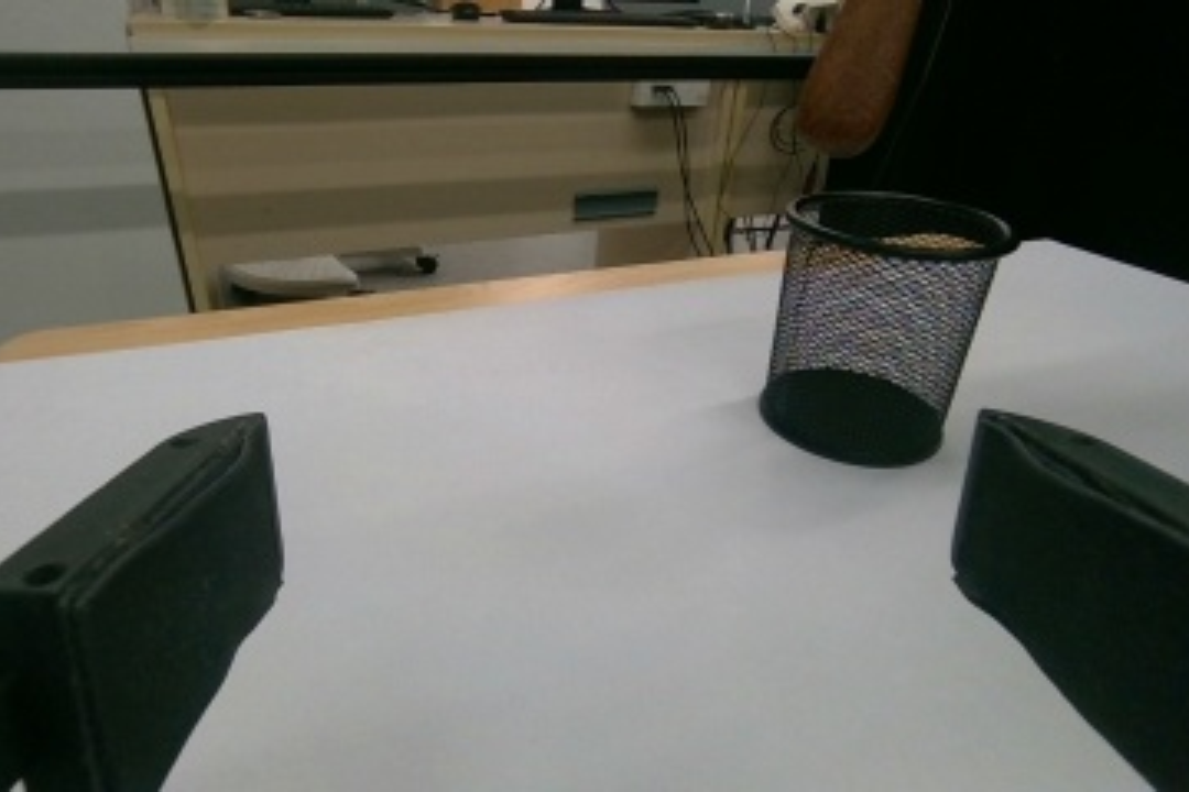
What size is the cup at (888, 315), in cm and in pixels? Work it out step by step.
Physical size ≈ 12.5 cm
Edge pixels: (868, 462), (906, 194)
Size in the image = √((906 − 868)² + (462 − 194)²) = 271 px
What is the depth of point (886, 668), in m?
0.213
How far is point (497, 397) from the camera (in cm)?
35.4
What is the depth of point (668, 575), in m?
0.247
